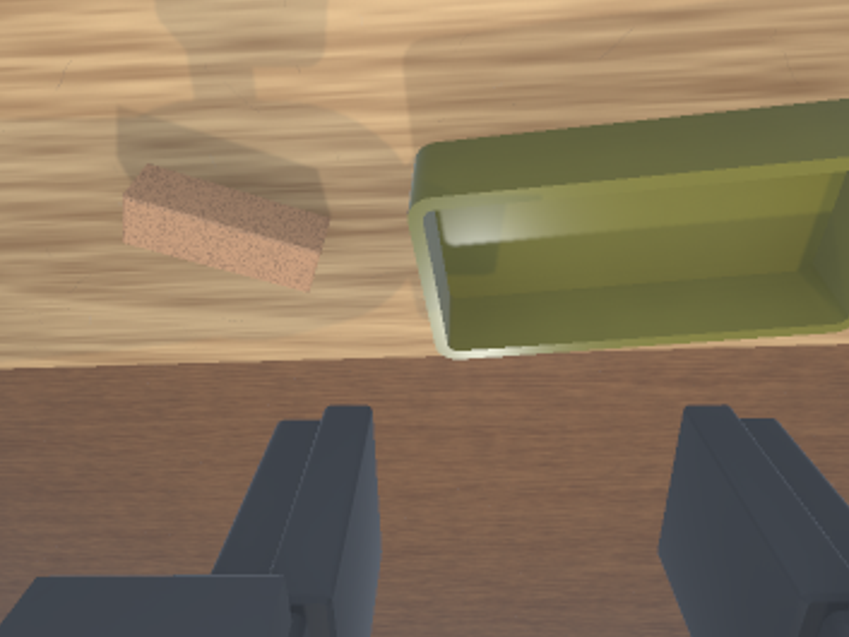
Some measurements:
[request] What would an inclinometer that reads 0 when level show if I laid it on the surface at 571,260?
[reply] 0 degrees
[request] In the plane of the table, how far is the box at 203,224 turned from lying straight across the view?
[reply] 19 degrees
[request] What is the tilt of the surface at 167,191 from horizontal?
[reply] 90 degrees
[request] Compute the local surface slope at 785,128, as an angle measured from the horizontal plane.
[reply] 90 degrees
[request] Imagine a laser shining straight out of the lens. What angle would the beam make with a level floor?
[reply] 44 degrees
